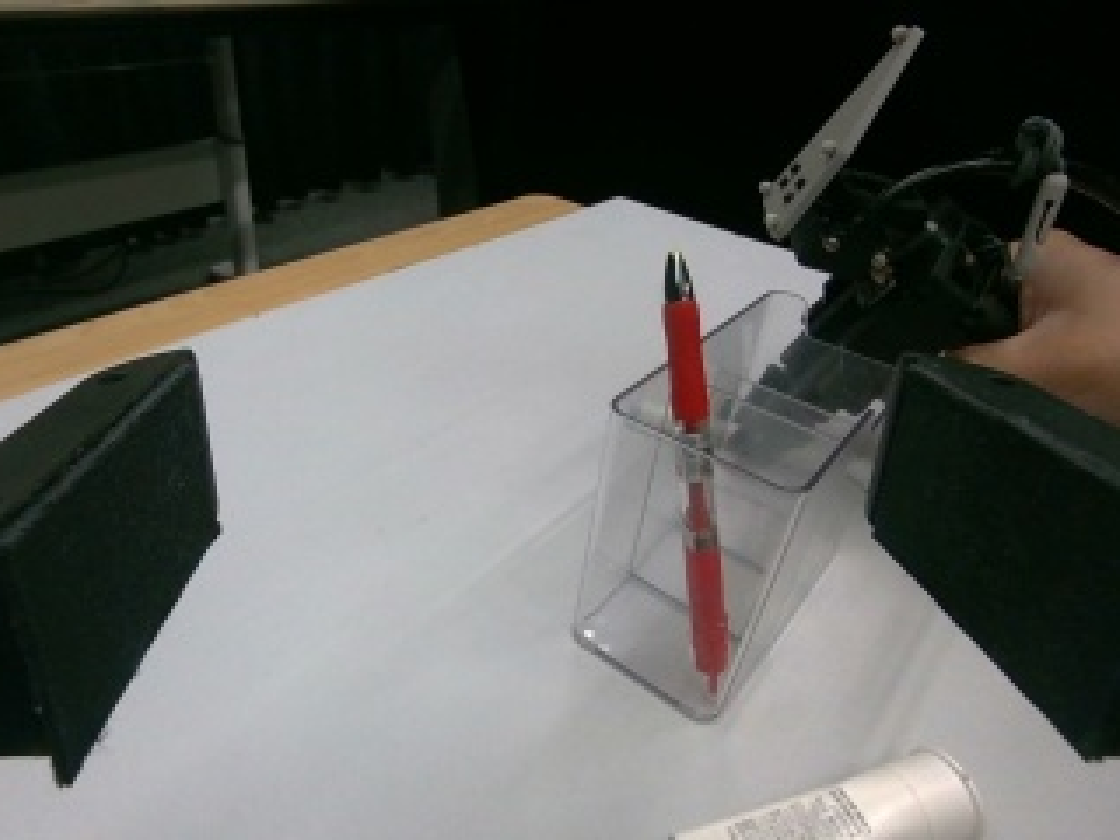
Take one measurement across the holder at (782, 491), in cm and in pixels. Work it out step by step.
Actual size ~ 15.2 cm
Edge pixels: (605, 655), (815, 341)
Size in pixels = sqrt((815 - 605)**2 + (655 - 341)**2) = 378 px
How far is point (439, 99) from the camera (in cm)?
160.7
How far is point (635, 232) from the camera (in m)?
0.65
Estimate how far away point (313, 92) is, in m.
2.37
